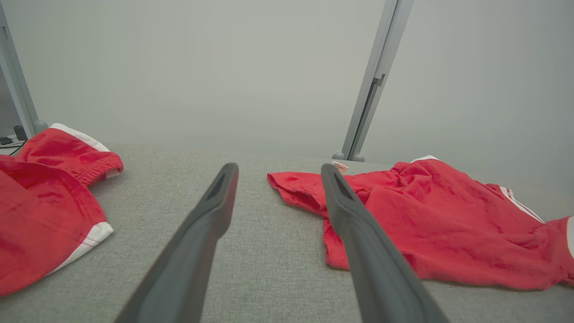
Operator: How far away from the viewer does the garment at (430, 216) sit? A rough figure will do.
Robot: I'd say 0.24 meters.
Operator: hey which is further back, the spot at (236, 52) or the spot at (169, 280)
Robot: The spot at (236, 52) is further away.
Operator: What's the camera depth reading for the spot at (449, 152)? A rough figure will do.
Robot: 0.74 meters.
